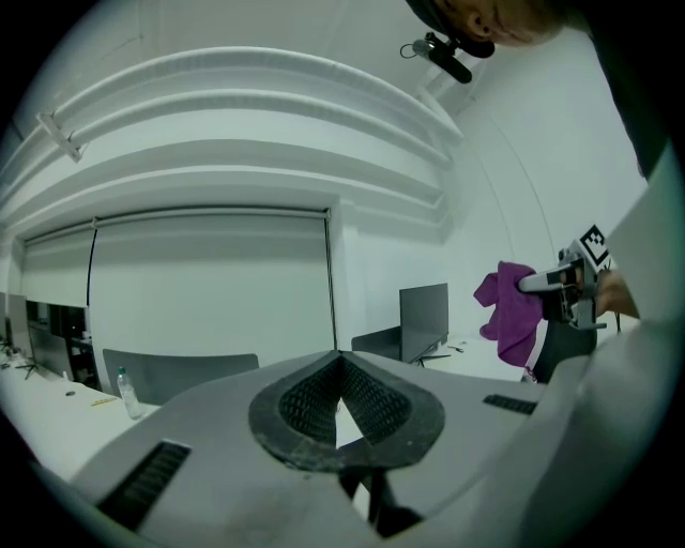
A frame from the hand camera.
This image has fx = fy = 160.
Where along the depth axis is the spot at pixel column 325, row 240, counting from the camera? 1.057 metres
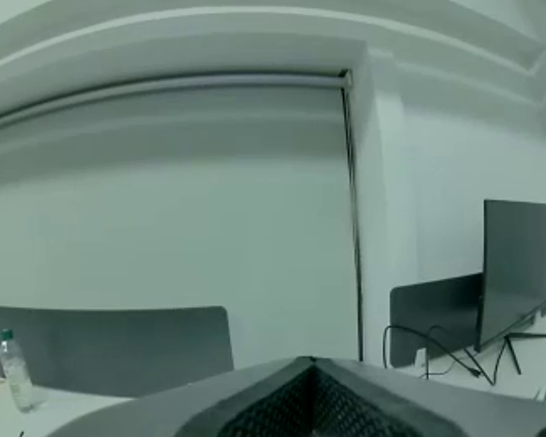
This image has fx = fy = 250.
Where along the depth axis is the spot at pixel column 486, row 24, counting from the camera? 0.696 metres
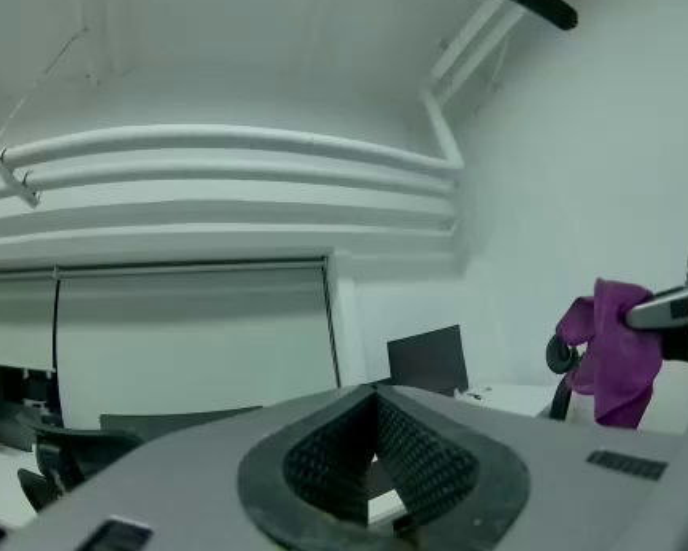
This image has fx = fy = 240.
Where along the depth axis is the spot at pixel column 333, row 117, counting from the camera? 1.661 metres
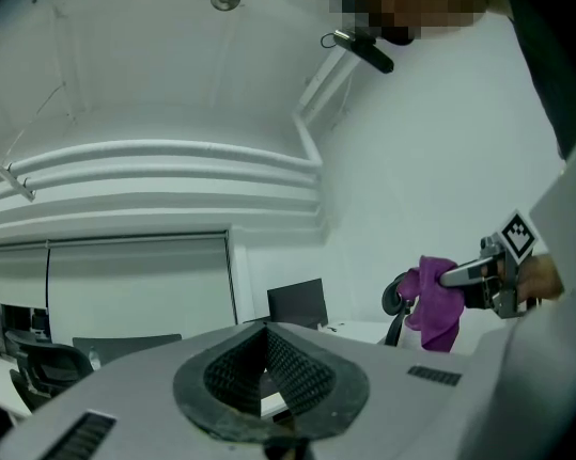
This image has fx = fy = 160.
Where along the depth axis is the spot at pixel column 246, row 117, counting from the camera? 1.863 metres
